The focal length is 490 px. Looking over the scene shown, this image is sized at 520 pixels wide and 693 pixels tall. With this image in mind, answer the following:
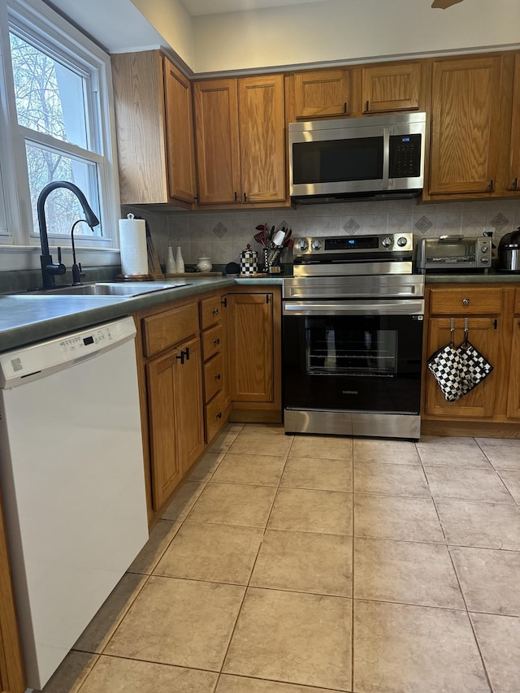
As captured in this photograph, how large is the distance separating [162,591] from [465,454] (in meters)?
1.76

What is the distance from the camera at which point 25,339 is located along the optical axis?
1.04 metres

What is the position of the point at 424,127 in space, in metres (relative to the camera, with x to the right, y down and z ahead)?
(0.95, -1.27, 2.83)

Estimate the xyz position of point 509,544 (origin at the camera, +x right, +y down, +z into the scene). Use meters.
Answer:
(0.91, 0.72, 1.78)

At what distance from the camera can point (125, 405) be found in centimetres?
147

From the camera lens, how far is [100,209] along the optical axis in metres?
2.76

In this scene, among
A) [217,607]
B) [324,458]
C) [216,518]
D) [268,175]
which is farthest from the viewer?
[268,175]

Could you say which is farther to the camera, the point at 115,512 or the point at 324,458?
the point at 324,458

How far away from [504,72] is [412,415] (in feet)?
6.69

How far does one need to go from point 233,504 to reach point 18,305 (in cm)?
119

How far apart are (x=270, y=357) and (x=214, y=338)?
18.5 inches

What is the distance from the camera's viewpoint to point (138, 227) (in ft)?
8.64

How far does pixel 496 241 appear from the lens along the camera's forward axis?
3.19 metres

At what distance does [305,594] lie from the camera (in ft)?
5.06

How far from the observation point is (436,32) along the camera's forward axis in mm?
2820

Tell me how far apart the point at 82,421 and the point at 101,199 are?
6.22 feet

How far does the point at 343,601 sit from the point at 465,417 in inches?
64.2

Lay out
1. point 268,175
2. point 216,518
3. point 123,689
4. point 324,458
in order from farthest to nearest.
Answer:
point 268,175 > point 324,458 > point 216,518 > point 123,689

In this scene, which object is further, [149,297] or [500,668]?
[149,297]

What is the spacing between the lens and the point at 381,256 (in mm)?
3059

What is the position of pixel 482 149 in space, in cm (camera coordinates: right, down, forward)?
(131, -116, 288)

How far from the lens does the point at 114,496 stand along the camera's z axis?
1399 millimetres
